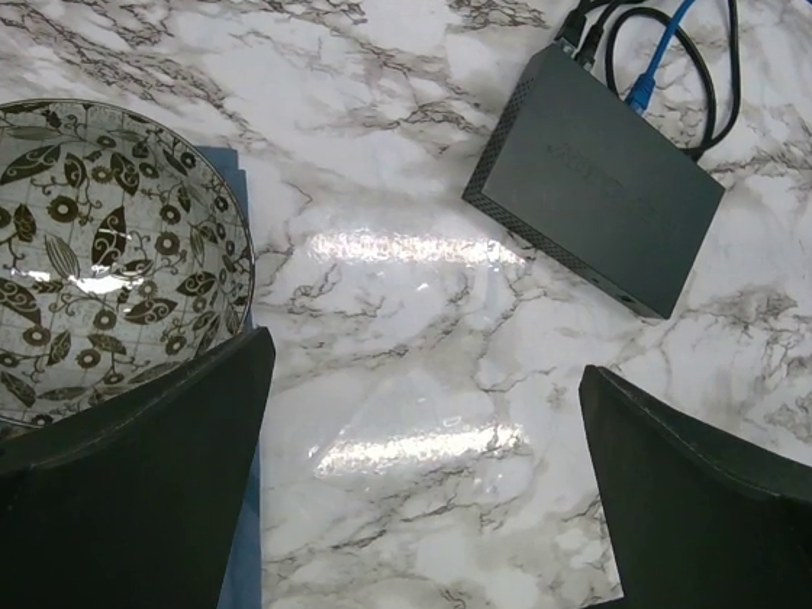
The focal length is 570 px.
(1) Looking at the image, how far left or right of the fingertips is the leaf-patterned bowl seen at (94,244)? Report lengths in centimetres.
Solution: Left by 14.0 cm.
